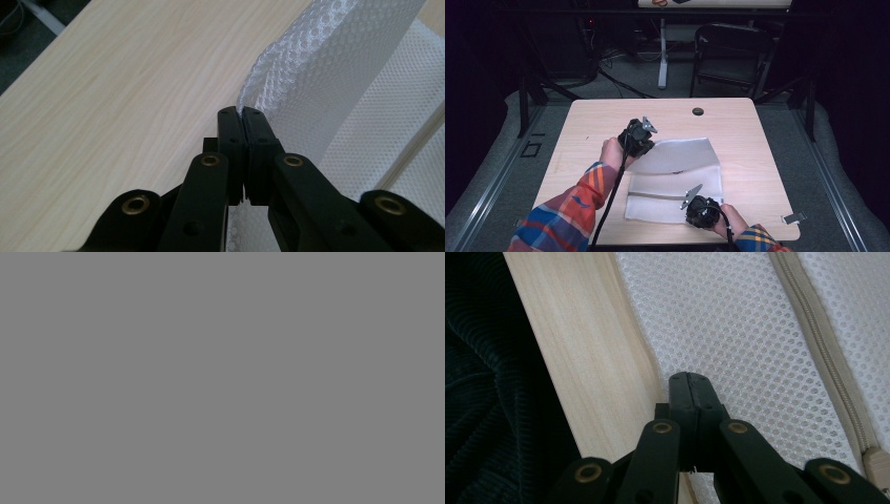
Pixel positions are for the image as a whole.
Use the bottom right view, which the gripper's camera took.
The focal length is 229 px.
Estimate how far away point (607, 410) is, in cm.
11.5
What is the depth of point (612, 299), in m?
0.120
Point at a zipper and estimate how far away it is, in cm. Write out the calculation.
Pixel: (822, 352)
Edge pixels: (820, 374), (846, 363)
Apparent span = sqrt((846 - 820)**2 + (374 - 363)**2) = 28 px
Real span ~ 1.3 cm
Depth = focal length * real span / apparent span = 229 * 1.3 / 28 = 10.6 cm
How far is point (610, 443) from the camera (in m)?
0.114
